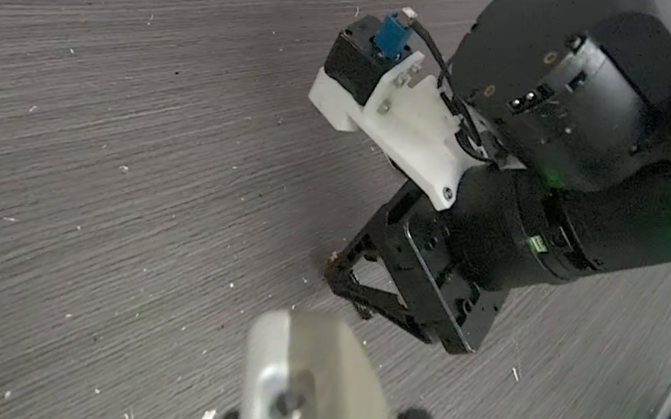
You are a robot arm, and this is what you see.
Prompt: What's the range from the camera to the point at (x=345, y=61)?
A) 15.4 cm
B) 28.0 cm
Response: B)

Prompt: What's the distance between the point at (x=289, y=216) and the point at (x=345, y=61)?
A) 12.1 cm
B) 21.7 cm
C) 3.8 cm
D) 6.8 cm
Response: A)

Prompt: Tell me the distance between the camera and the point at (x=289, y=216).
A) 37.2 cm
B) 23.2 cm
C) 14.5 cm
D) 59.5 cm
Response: A)

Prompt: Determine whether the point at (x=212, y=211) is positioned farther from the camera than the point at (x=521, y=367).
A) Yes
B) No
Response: B)

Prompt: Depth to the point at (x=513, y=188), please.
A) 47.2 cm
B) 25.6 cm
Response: B)

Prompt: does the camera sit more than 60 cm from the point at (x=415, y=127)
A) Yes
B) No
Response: B)

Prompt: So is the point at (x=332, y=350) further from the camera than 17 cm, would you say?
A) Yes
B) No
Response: B)

